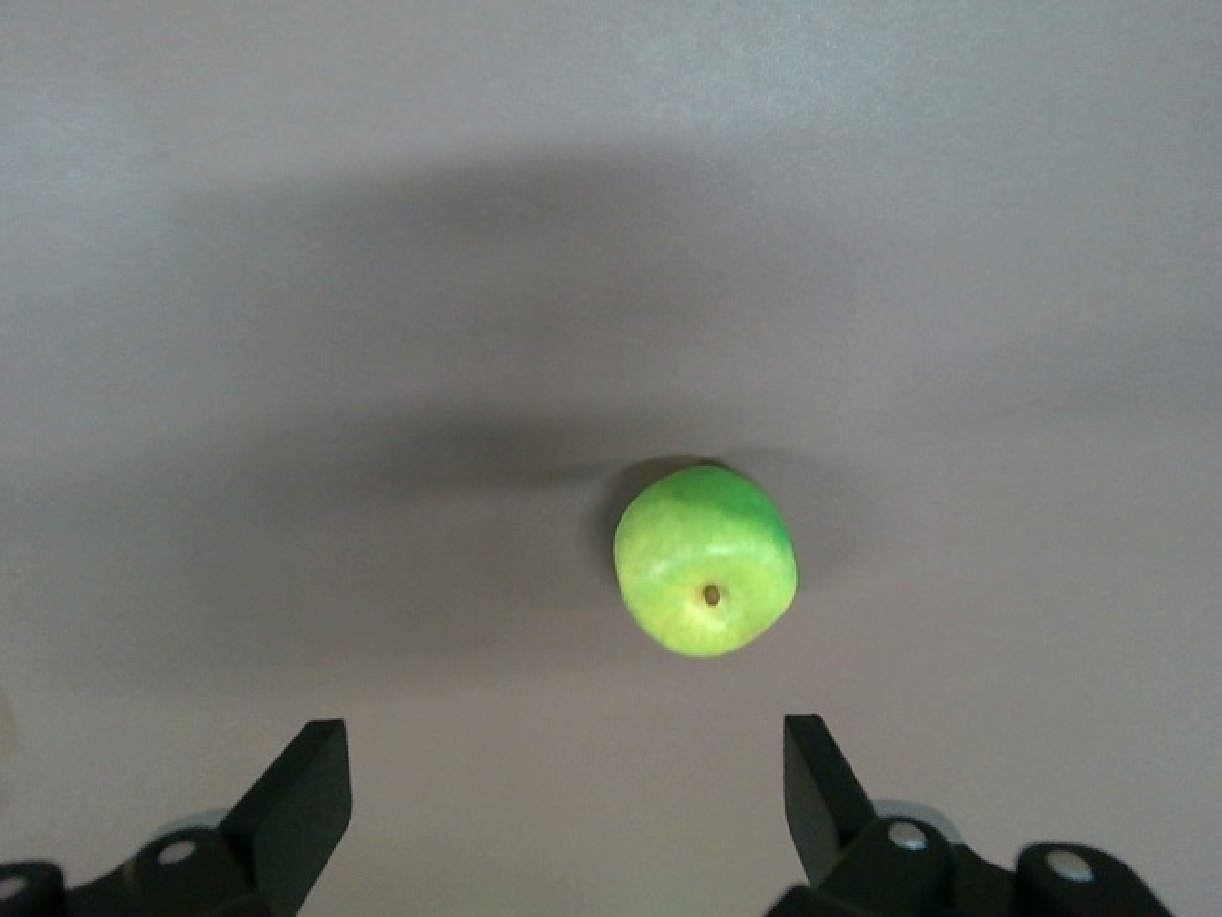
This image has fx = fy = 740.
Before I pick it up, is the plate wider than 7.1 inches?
plate not visible

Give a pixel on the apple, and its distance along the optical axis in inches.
705,558, 12.1 inches

